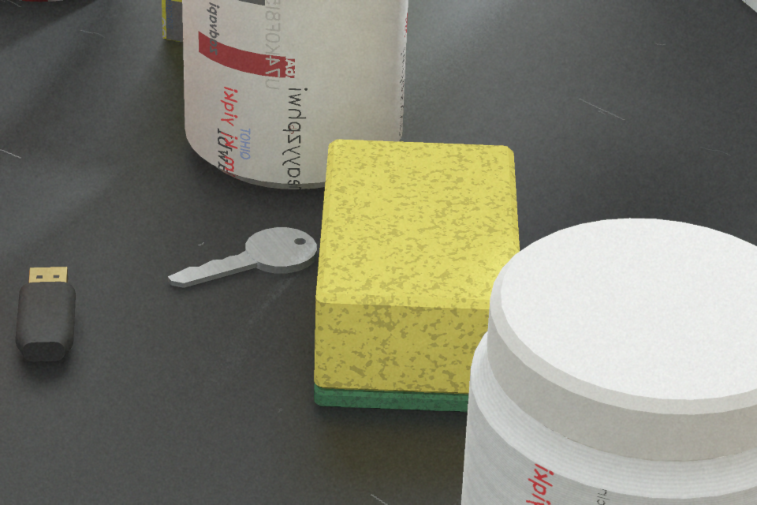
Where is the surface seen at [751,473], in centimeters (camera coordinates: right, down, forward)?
(7.2, 4.3, 40.9)

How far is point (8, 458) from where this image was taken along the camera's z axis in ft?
1.990

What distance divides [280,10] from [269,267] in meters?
0.084

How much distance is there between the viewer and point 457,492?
600 millimetres

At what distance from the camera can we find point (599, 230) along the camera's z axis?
44.7 cm

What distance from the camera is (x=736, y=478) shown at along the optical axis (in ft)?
1.339

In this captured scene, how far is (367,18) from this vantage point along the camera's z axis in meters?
0.701

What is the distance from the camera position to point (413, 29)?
2.748 feet

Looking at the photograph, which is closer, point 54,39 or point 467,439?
point 467,439

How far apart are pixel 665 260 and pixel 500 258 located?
0.192 meters

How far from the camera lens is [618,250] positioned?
44.1 cm

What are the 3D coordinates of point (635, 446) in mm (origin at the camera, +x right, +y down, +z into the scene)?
(49, 37, 403)

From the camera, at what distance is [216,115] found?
722 millimetres

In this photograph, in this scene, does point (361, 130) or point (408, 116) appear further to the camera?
point (408, 116)

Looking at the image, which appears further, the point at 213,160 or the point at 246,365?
the point at 213,160

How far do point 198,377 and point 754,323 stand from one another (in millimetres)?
258

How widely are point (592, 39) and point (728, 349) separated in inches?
17.18
